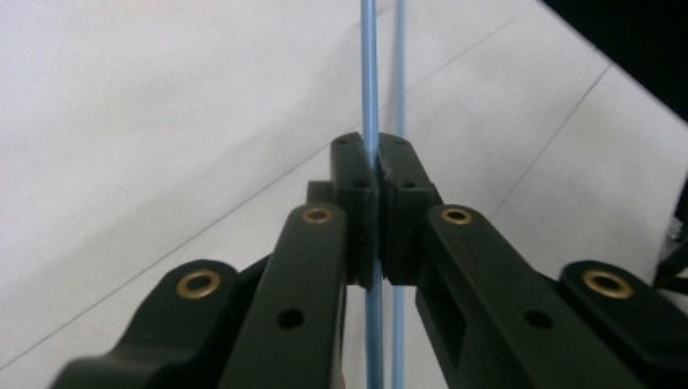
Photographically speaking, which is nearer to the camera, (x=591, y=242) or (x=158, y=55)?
(x=158, y=55)

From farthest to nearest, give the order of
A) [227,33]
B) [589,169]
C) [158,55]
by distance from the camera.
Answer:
[589,169]
[227,33]
[158,55]

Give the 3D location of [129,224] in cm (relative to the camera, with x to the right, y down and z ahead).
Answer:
(-8.6, 1.2, 13.9)

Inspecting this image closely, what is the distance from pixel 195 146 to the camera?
0.536ft

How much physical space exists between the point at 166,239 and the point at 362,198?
9.4 centimetres

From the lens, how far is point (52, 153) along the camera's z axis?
0.141 m

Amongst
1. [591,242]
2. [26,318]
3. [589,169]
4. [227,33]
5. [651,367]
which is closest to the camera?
[651,367]

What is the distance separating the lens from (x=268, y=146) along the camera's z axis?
0.177 metres

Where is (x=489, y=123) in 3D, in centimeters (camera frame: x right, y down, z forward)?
(10.1, -4.9, 24.4)

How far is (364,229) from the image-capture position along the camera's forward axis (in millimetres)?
92

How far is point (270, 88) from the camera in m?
0.193

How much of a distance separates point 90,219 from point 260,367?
0.126 meters

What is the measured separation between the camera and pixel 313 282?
0.061m

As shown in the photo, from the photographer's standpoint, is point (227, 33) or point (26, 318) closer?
point (26, 318)

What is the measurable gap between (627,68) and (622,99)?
2.53 inches

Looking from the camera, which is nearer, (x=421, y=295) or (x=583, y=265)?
(x=583, y=265)

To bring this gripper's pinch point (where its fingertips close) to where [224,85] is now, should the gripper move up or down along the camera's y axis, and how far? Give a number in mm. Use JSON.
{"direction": "up", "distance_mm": 53}

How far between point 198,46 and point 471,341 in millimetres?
194

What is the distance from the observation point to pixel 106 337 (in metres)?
0.121

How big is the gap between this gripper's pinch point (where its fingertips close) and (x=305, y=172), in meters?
0.074

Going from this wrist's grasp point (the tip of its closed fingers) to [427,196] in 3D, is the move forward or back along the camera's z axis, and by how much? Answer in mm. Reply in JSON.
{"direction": "back", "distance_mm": 20}

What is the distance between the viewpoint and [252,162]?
169 mm

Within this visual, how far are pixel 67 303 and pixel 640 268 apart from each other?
1.030 feet

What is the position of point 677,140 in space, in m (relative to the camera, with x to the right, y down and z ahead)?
(0.305, -0.050, 0.320)

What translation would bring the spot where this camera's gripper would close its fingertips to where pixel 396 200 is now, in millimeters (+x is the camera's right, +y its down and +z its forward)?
(8, 6, -20)

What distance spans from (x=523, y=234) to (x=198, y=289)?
0.198 metres

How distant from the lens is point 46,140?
0.467 ft
